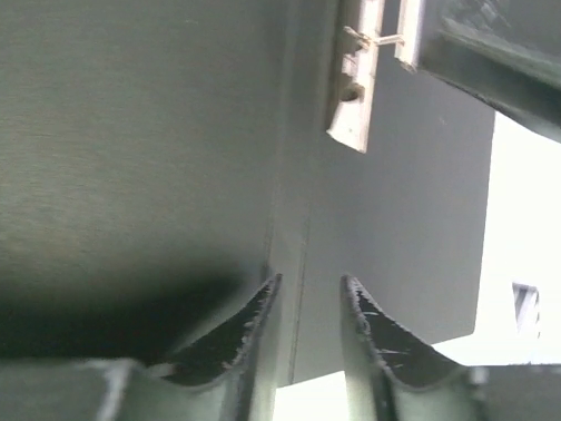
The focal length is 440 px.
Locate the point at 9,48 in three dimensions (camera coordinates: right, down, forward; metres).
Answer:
(-0.057, -0.034, 0.099)

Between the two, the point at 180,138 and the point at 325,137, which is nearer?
the point at 180,138

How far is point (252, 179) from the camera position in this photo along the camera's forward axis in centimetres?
14.8

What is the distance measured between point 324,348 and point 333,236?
0.046 m

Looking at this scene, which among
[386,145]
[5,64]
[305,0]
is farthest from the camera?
[386,145]

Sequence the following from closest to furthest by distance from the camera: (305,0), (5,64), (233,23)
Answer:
1. (5,64)
2. (233,23)
3. (305,0)

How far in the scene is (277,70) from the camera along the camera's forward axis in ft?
0.519

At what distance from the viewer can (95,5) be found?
112 mm

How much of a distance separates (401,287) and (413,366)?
162mm

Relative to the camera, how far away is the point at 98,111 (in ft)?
0.367

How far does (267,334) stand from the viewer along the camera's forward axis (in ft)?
0.343

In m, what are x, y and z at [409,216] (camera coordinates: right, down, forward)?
(0.071, 0.003, 0.234)

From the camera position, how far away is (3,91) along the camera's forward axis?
9.8 cm

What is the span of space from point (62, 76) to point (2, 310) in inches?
2.14

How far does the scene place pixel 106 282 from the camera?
112 mm

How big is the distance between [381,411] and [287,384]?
106mm

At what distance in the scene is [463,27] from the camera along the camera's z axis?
12.1 cm

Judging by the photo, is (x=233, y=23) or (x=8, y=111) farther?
(x=233, y=23)

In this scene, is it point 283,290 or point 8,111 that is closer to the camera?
point 8,111

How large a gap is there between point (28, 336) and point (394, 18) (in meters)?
0.196

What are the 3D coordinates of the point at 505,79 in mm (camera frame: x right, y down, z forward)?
(66, -38, 124)

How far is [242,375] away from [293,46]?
0.421 feet

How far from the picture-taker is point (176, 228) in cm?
12.7
